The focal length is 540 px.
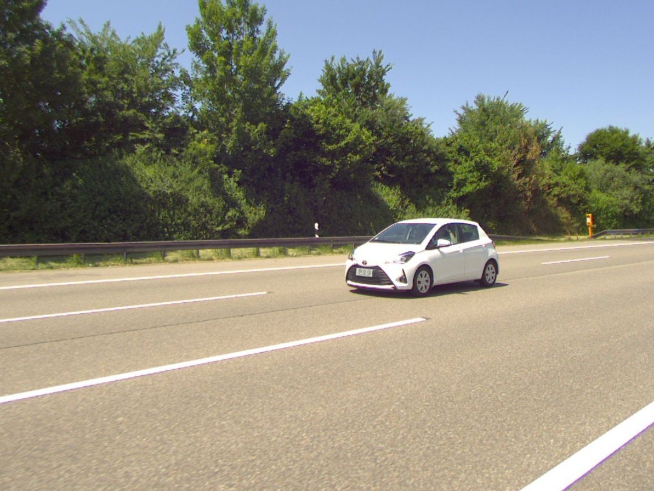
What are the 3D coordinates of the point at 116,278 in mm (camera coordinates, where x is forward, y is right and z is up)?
(12747, -5055, -769)

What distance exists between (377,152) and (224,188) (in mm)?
14260

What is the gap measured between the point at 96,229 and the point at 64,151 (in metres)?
5.88

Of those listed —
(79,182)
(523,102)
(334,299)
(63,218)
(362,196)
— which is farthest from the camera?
(523,102)

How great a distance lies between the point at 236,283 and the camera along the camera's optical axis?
1225 centimetres

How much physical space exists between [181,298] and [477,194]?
35.0 m

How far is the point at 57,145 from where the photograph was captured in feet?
79.5

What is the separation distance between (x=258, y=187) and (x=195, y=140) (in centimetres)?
463

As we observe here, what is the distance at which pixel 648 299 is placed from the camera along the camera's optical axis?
10597 millimetres

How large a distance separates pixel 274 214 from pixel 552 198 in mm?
33418

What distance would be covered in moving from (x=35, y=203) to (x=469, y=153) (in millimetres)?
32867

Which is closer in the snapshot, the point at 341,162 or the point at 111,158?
the point at 111,158

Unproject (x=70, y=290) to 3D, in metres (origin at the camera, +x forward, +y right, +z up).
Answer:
(10.57, -5.12, -0.87)

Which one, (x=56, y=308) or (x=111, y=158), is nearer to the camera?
(x=56, y=308)

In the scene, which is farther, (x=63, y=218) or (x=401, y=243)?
(x=63, y=218)

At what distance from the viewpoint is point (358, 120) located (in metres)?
38.2

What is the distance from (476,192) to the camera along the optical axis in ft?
137

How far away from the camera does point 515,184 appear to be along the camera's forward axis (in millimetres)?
44562

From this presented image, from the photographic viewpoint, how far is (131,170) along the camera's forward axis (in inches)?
970

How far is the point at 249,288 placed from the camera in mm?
11465

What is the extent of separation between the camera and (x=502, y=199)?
43.9 m

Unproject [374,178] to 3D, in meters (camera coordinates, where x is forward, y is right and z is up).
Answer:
(38.42, 3.27, 4.55)

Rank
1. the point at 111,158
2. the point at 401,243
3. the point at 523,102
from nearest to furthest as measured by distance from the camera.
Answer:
the point at 401,243 < the point at 111,158 < the point at 523,102
